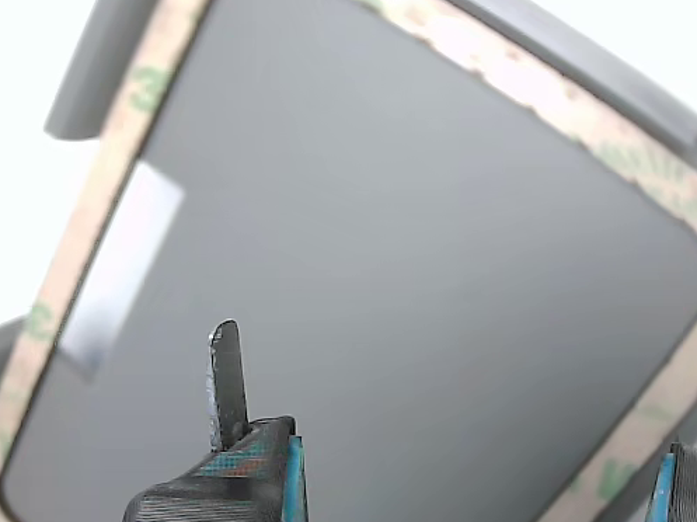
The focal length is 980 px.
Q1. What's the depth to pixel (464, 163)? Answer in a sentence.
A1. From where the picture was taken, pixel (464, 163) is about 22.3 cm away.

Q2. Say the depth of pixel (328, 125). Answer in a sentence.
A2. From where the picture was taken, pixel (328, 125) is about 23.2 cm away.

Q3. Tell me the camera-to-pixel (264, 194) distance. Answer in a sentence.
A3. From the lens, pixel (264, 194) is about 24.3 cm away.

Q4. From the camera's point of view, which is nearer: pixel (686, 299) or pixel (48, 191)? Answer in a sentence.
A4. In this photo, of pixel (686, 299) and pixel (48, 191), the one closer to the camera is pixel (686, 299).

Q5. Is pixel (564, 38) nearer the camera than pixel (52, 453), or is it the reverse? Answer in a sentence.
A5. Between pixel (564, 38) and pixel (52, 453), the one more in the foreground is pixel (564, 38).

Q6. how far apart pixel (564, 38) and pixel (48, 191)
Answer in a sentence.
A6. The actual distance between pixel (564, 38) and pixel (48, 191) is close to 19.9 cm.

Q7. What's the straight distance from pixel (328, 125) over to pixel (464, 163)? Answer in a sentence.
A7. A string stretched from pixel (328, 125) to pixel (464, 163) would measure 3.4 cm.

